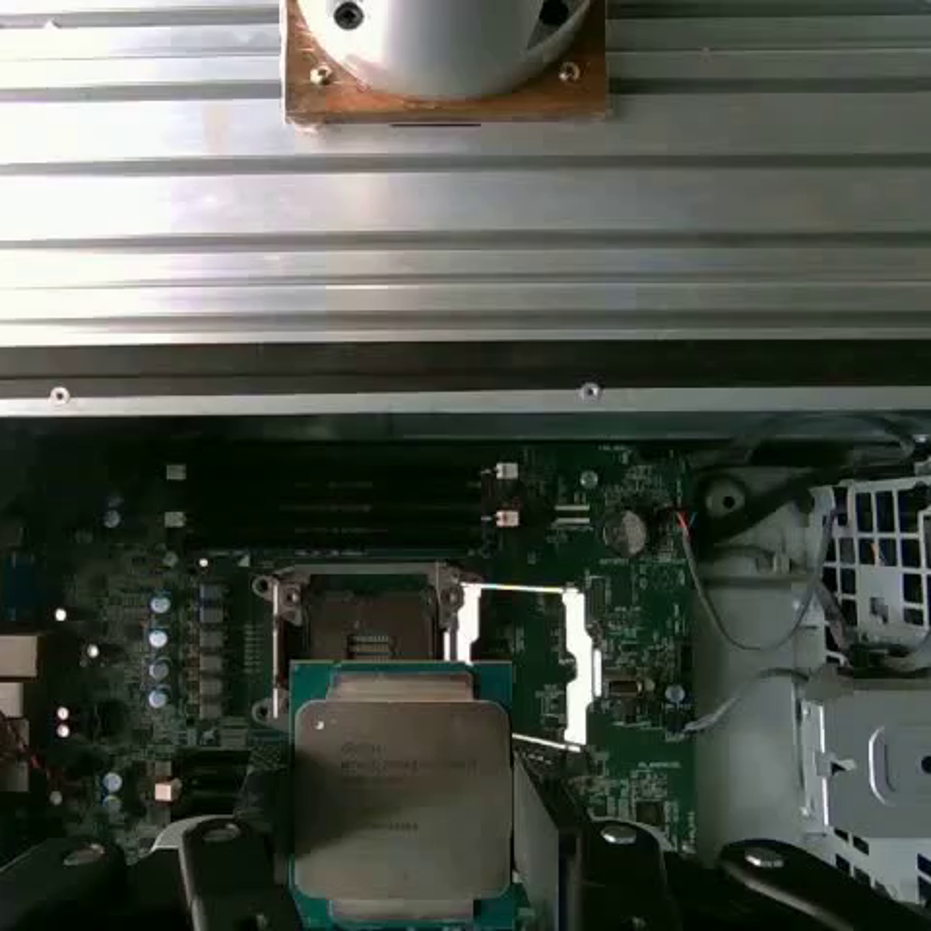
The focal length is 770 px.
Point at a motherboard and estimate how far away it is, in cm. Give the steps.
Position in the image: (183, 573)
Edge pixels: (43, 653), (689, 645)
Size in the image = √((689 − 43)² + (653 − 645)²) = 646 px
True size ≈ 28.4 cm
Distance = focal length × true size ÷ size in the image = 770 × 28.4 ÷ 646 = 33.9 cm
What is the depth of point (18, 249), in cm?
37.9
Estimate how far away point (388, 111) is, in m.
0.37
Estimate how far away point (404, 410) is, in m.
0.20
